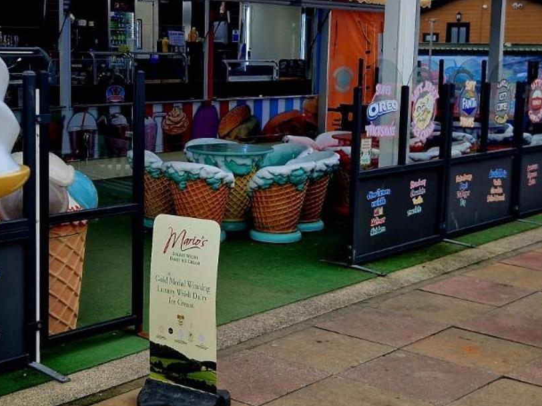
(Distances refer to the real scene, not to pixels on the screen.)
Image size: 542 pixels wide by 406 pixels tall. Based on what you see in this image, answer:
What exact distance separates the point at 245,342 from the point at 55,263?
1.41 meters

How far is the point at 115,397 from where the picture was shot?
4.86 metres

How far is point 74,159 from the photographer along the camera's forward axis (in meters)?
12.2

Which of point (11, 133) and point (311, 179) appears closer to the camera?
point (11, 133)

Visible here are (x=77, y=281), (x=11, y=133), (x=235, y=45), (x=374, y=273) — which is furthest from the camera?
(x=235, y=45)

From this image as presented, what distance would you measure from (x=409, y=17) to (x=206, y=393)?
5.17 m

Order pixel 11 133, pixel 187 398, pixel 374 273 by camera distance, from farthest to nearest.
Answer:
pixel 374 273 > pixel 187 398 > pixel 11 133

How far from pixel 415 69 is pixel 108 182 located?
16.4 ft

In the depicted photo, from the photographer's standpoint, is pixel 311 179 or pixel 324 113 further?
pixel 324 113

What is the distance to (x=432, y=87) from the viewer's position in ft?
27.6

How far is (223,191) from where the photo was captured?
8287 millimetres

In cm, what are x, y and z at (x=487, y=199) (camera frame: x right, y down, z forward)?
(235, -4, 961)

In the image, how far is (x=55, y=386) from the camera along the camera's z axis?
16.2 ft

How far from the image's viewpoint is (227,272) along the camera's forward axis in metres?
7.53

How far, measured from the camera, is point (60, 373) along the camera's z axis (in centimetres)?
511

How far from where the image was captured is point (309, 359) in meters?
5.55

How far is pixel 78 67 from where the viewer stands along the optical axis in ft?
41.0

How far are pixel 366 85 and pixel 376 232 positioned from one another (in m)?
9.84

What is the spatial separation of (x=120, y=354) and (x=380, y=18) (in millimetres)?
14479

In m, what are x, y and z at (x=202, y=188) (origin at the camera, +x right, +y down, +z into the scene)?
(-0.65, -0.14, 8.14)

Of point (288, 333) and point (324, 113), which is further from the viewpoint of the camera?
point (324, 113)

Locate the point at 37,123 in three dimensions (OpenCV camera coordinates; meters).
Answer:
(-1.33, -0.45, 4.83)

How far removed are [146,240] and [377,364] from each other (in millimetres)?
3838
